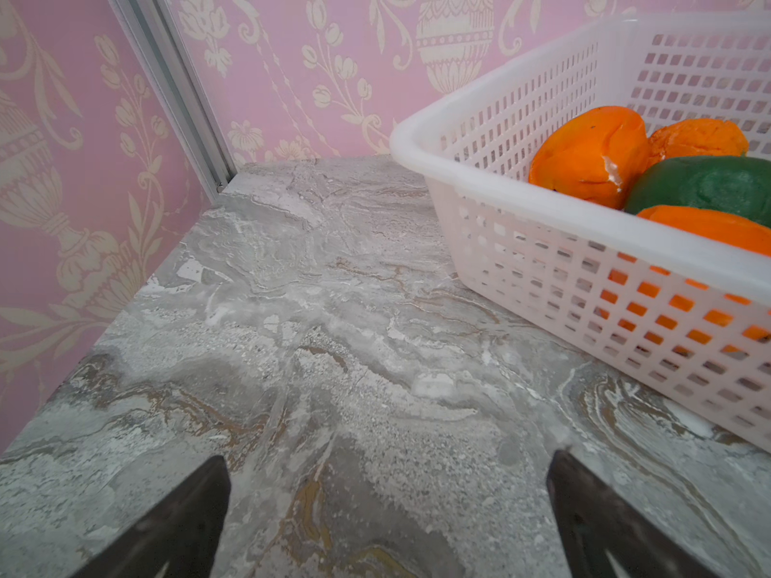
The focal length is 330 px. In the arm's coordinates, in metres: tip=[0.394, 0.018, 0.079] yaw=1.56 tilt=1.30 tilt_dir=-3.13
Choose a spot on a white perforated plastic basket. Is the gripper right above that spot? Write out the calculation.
White perforated plastic basket: at (632, 287)
Spot straight below the gripper: (403, 532)
Error right in the picture ≈ 0.097 m
Error up in the picture ≈ 0.058 m
Picture right, in the arm's axes = (cos(yaw), sin(yaw)) = (cos(1.56), sin(1.56)) = (0.011, 1.000)
Picture up, in the arm's axes = (-sin(yaw), cos(yaw)) = (-1.000, 0.011)
Move = error right · picture right + error up · picture up = 0.097 · (0.011, 1.000) + 0.058 · (-1.000, 0.011) = (-0.057, 0.098) m
New position = tip + move = (0.394, 0.018) + (-0.057, 0.098) = (0.337, 0.116) m
Distance to move = √((-0.057)² + 0.098²) = 0.113 m
Lined up (within 0.02 m)? 0.113 ≥ 0.02, so no
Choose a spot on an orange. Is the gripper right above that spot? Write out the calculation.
Orange: at (591, 159)
Spot straight below the gripper: (403, 532)
Error right in the picture ≈ 0.138 m
Error up in the picture ≈ 0.180 m
Picture right, in the arm's axes = (cos(yaw), sin(yaw)) = (cos(1.56), sin(1.56)) = (0.011, 1.000)
Picture up, in the arm's axes = (-sin(yaw), cos(yaw)) = (-1.000, 0.011)
Move = error right · picture right + error up · picture up = 0.138 · (0.011, 1.000) + 0.180 · (-1.000, 0.011) = (-0.178, 0.140) m
New position = tip + move = (0.394, 0.018) + (-0.178, 0.140) = (0.216, 0.158) m
Distance to move = √((-0.178)² + 0.140²) = 0.226 m
Lined up (within 0.02 m)? 0.226 ≥ 0.02, so no
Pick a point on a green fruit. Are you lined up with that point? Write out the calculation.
Green fruit: at (738, 185)
Spot straight below the gripper: (403, 532)
Error right in the picture ≈ 0.191 m
Error up in the picture ≈ 0.126 m
Picture right, in the arm's axes = (cos(yaw), sin(yaw)) = (cos(1.56), sin(1.56)) = (0.011, 1.000)
Picture up, in the arm's axes = (-sin(yaw), cos(yaw)) = (-1.000, 0.011)
Move = error right · picture right + error up · picture up = 0.191 · (0.011, 1.000) + 0.126 · (-1.000, 0.011) = (-0.124, 0.192) m
New position = tip + move = (0.394, 0.018) + (-0.124, 0.192) = (0.270, 0.210) m
Distance to move = √((-0.124)² + 0.192²) = 0.229 m
Lined up (within 0.02 m)? 0.229 ≥ 0.02, so no
